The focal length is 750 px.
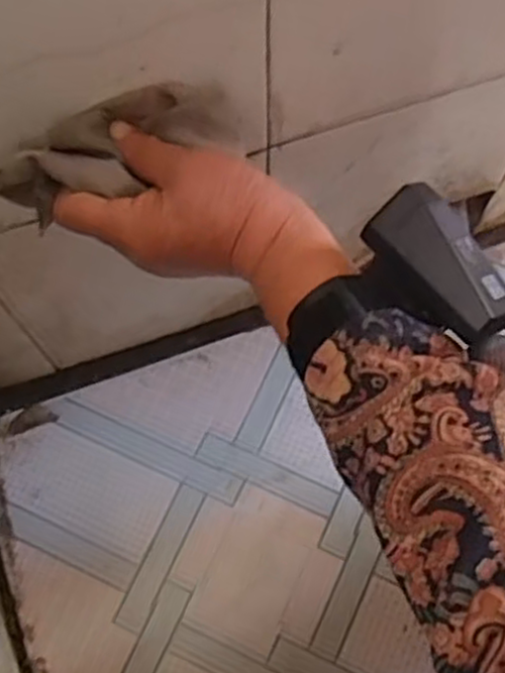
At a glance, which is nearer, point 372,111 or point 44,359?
point 372,111

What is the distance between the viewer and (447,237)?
12.44 inches

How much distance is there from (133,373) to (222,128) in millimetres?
327

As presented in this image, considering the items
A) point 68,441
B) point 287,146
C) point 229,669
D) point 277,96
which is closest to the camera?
point 277,96

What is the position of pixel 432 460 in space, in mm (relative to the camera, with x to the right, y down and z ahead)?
(66, 46, 274)

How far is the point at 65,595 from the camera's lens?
0.61m

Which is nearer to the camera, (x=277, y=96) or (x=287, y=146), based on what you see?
(x=277, y=96)

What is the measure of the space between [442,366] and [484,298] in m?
0.04

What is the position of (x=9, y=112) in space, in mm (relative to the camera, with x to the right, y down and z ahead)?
(-118, -108, 364)

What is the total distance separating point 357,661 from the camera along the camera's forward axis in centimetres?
59.2

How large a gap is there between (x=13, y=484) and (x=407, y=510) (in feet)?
1.51

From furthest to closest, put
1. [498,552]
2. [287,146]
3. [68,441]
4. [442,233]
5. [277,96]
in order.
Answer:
[68,441] > [287,146] > [277,96] > [442,233] > [498,552]

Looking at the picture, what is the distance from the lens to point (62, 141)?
37.1 centimetres

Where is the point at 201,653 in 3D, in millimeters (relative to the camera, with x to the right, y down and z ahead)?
(-41, 257, 595)

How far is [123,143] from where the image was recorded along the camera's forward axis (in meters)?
0.38

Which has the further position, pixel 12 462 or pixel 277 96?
pixel 12 462

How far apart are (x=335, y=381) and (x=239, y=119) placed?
0.19m

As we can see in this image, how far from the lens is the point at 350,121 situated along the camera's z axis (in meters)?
0.47

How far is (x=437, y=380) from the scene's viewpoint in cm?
29.0

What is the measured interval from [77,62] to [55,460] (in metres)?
0.39

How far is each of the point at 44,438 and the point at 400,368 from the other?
440mm

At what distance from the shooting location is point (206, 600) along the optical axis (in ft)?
2.00

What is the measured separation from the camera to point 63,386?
671mm
